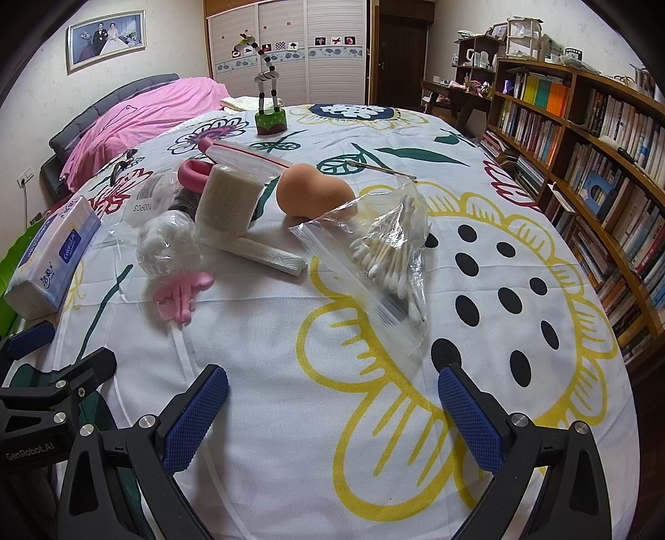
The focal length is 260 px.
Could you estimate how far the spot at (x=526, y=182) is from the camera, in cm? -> 90.7 cm
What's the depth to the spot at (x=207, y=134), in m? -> 0.337 m
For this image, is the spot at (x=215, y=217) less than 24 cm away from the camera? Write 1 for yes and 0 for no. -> 1
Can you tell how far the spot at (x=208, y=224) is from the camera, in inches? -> 5.6 in
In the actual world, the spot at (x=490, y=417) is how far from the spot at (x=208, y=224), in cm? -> 17.2 cm
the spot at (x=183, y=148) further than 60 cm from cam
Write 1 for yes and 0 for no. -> 0
